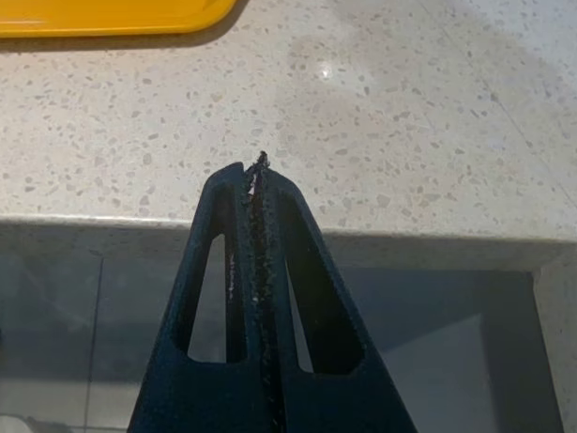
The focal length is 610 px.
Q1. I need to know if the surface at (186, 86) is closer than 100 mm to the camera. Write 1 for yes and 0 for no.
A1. 0

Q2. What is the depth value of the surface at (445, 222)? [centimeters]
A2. roughly 22.2 cm

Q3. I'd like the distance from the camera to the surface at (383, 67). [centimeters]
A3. roughly 24.9 cm

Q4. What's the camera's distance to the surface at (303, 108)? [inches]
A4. roughly 9.2 in

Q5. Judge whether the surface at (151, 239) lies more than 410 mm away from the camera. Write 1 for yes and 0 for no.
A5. 0

